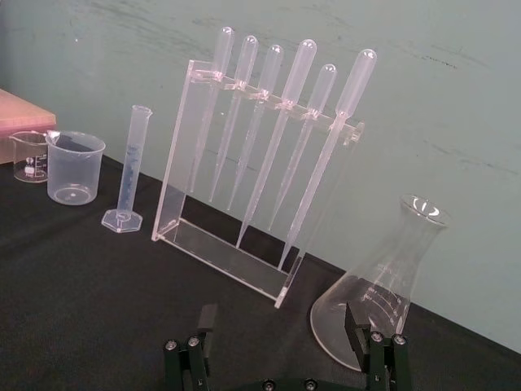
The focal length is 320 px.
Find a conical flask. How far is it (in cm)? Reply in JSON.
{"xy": [377, 288], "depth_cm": 25.2}
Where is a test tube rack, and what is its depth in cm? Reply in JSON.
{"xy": [208, 85], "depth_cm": 28.4}
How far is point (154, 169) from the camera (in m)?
0.79
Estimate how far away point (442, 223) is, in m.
0.23
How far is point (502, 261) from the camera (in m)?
0.58
